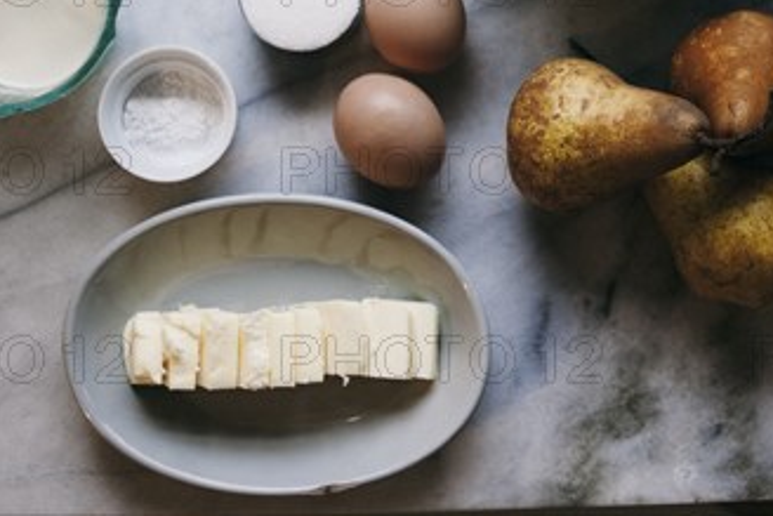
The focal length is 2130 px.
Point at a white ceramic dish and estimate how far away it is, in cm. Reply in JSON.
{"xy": [265, 276], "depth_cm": 100.7}
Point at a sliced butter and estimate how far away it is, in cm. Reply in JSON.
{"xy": [281, 345], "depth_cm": 98.2}
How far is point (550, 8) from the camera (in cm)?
101.8
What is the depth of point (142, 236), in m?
0.984
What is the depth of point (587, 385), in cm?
99.8
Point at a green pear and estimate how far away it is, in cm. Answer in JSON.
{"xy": [592, 135], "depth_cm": 93.4}
